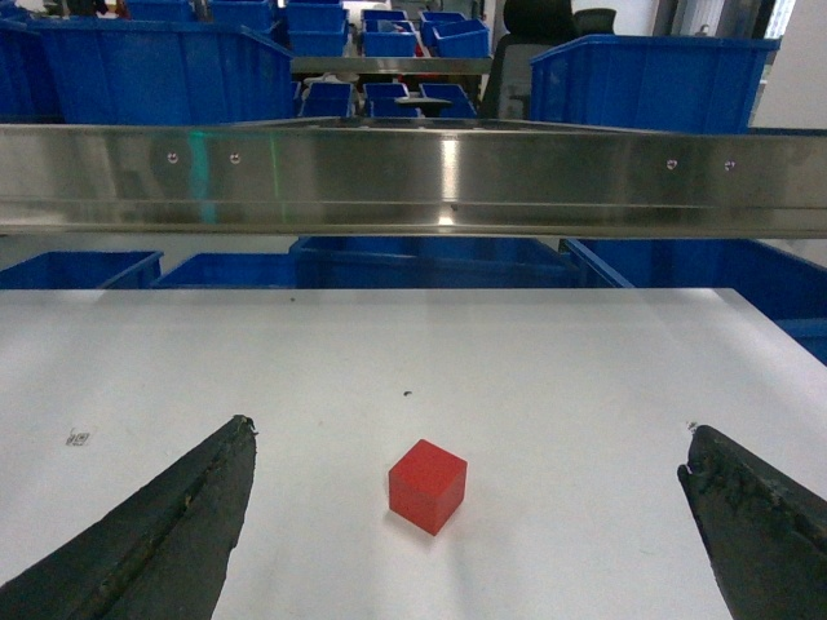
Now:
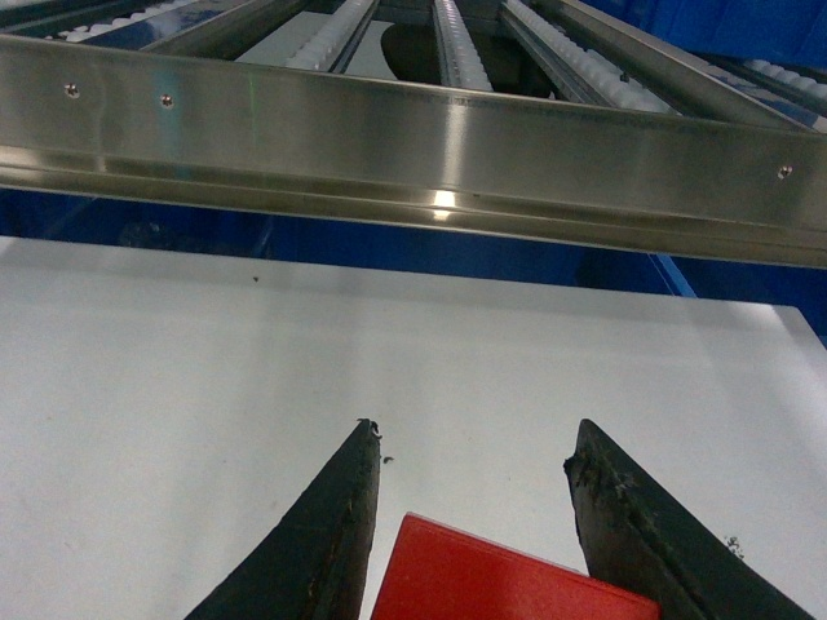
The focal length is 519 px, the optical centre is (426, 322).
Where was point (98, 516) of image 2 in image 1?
[186, 436]
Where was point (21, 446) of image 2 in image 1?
[124, 402]
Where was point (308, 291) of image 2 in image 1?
[334, 303]
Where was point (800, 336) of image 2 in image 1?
[736, 304]
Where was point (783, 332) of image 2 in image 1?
[722, 302]
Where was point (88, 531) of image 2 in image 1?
[179, 444]
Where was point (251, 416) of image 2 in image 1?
[297, 375]
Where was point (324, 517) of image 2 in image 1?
on the gripper
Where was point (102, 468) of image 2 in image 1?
[186, 410]
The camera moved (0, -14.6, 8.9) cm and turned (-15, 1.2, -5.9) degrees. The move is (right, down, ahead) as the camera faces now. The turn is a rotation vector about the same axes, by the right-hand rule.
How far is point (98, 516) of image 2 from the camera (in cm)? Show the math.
Match in image 1: (186, 436)
Lens distortion: small
With the camera's turn undone = (186, 436) rotated by (15, -1.2, 5.9) degrees = (173, 273)
Disparity in y = 273 - 516 = -243 px
Pixels from centre = 273 - 322 = -49 px
Depth = (focal length * move down - pixels from centre * move ahead) / disparity = (519 * (-14.6) - (-49) * 8.9) / (-243) = (-7577.4 - (-436.1)) / (-243) = -7141.3 / (-243) = 29.4 cm
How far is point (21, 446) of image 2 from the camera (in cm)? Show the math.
Match in image 1: (124, 402)
Lens distortion: small
With the camera's turn undone = (124, 402) rotated by (15, -1.2, 5.9) degrees = (109, 233)
Disparity in y = 233 - 446 = -213 px
Pixels from centre = 233 - 322 = -89 px
Depth = (focal length * move down - pixels from centre * move ahead) / disparity = (519 * (-14.6) - (-89) * 8.9) / (-213) = (-7577.4 - (-792.1)) / (-213) = -6785.3 / (-213) = 31.9 cm
